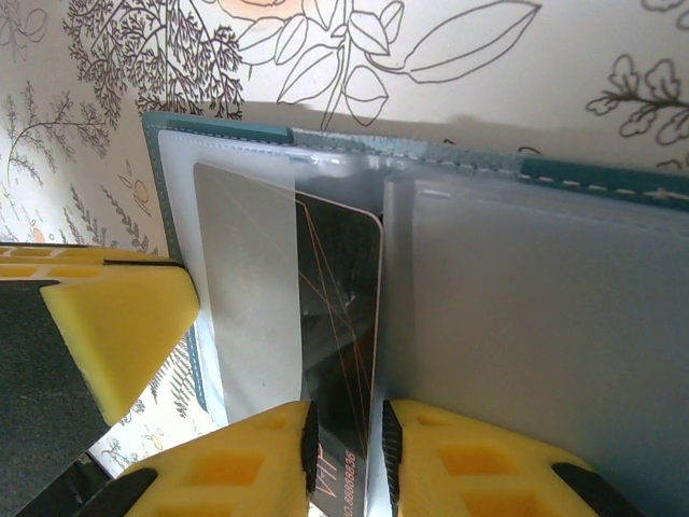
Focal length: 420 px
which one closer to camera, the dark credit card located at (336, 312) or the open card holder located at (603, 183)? The open card holder, by the look of it.
